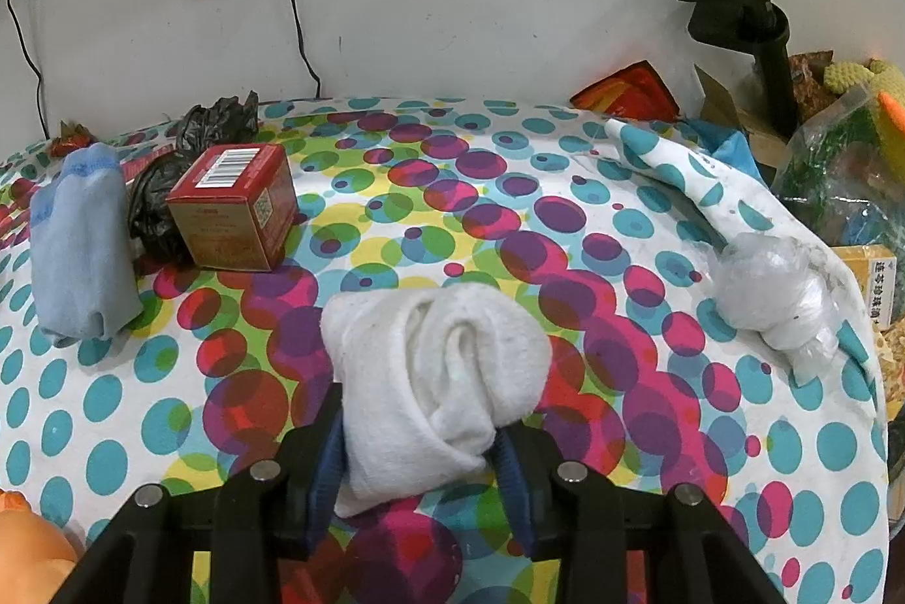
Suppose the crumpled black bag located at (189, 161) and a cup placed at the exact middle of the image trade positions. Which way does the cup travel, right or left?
left
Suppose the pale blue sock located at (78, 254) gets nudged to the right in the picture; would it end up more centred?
yes
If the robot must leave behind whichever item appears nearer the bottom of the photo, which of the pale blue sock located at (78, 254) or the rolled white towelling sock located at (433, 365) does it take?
the pale blue sock
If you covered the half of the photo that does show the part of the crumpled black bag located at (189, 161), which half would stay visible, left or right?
right
